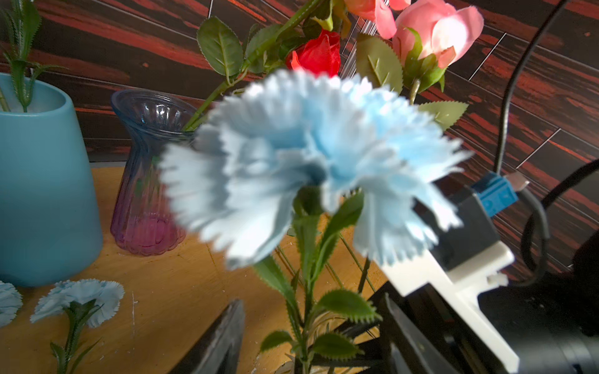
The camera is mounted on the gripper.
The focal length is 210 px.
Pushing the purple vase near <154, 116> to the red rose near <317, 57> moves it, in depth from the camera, closer
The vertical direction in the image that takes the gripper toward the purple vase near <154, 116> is up.
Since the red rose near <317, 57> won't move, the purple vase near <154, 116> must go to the right in the image to meet it.
